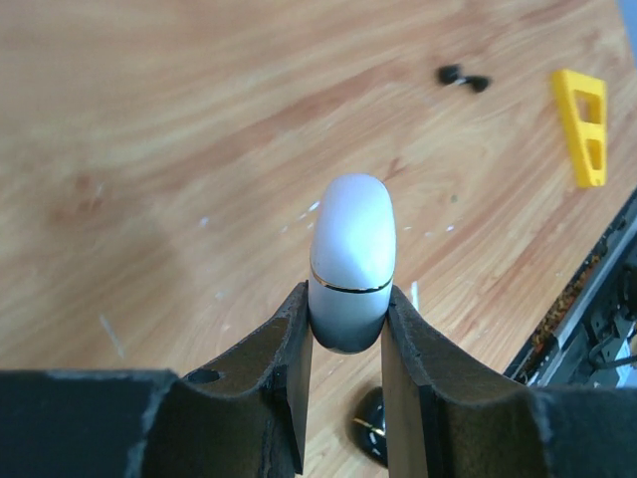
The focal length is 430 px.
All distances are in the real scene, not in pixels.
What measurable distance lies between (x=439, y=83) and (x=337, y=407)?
0.260 m

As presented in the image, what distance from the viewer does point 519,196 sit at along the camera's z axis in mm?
392

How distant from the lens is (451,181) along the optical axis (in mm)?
343

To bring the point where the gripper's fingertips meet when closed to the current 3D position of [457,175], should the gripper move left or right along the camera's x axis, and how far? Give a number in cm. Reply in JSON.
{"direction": "right", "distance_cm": 10.4}

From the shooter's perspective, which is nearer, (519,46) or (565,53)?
(519,46)

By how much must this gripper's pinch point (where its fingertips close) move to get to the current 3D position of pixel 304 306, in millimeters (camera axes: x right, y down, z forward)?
(-15, 0, -27)

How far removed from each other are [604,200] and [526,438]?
0.557m

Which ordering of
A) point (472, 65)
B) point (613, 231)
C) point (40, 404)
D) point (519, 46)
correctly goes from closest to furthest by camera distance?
point (40, 404), point (472, 65), point (519, 46), point (613, 231)

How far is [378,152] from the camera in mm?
305

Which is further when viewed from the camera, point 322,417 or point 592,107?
point 592,107

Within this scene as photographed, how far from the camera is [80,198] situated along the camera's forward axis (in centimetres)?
20.7

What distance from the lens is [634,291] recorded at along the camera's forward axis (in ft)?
1.500

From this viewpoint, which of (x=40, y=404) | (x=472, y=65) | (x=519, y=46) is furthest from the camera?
(x=519, y=46)

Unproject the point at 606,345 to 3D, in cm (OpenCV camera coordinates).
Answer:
(31.5, 11.6, 44.2)

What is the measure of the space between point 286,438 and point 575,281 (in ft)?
1.529

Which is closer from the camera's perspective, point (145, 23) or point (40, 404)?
point (40, 404)

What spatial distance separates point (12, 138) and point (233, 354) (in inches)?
6.70

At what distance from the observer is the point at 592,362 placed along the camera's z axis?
434 mm

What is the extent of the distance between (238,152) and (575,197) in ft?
1.259

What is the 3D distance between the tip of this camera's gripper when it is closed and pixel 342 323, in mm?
39

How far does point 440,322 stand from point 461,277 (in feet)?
0.140

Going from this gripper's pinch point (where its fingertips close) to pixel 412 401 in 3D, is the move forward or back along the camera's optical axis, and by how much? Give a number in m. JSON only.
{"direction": "back", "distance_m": 0.073}

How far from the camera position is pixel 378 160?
30.4cm

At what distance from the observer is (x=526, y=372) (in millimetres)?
388

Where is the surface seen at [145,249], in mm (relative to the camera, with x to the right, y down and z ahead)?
(-85, 5, 220)

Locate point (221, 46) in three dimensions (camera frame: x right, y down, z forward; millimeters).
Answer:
(-55, -109, 249)

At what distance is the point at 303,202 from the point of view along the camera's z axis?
0.269m
